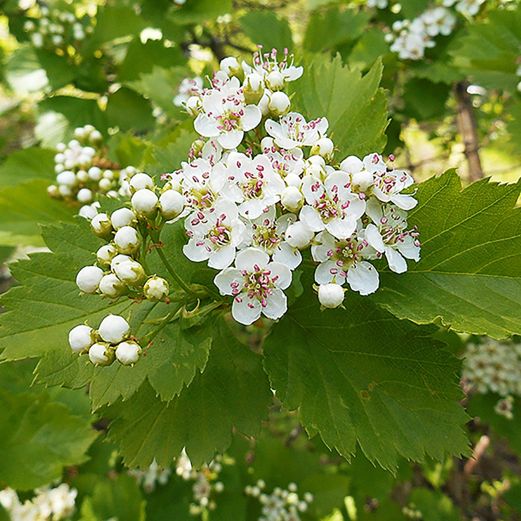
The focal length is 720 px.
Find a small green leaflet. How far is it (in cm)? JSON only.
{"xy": [367, 381], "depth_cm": 17.8}
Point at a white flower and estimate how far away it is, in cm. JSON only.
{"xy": [255, 286], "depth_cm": 16.7}
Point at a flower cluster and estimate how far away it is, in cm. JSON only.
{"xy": [284, 195], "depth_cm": 16.4}
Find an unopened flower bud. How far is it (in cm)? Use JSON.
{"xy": [253, 88], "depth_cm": 18.1}
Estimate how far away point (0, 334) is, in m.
0.17
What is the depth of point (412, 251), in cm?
17.4
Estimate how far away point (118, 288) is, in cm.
16.3
